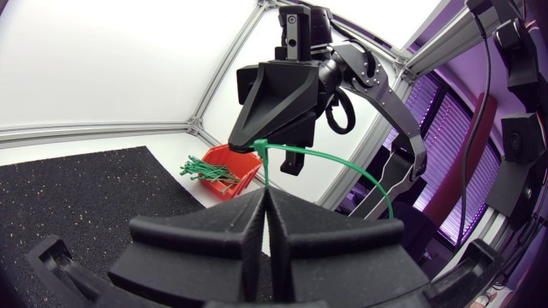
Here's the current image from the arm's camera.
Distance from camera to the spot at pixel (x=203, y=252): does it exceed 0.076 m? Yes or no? no
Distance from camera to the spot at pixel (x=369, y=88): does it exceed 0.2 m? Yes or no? yes
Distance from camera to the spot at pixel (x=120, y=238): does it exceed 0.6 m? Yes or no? no
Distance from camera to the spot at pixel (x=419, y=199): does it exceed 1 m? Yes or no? yes
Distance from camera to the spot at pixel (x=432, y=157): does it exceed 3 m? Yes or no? no
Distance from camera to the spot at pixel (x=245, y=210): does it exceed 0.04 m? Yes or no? yes
